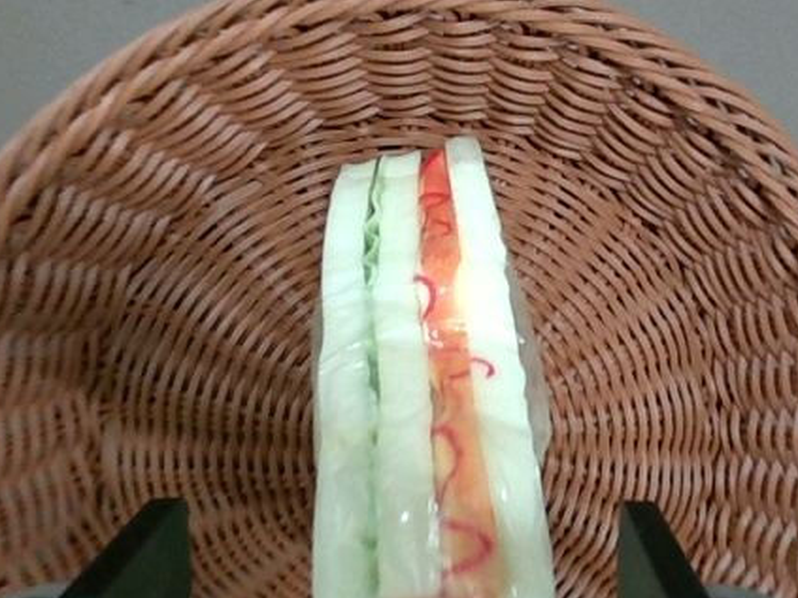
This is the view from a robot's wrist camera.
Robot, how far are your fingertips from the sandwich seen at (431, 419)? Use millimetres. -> 21 mm.
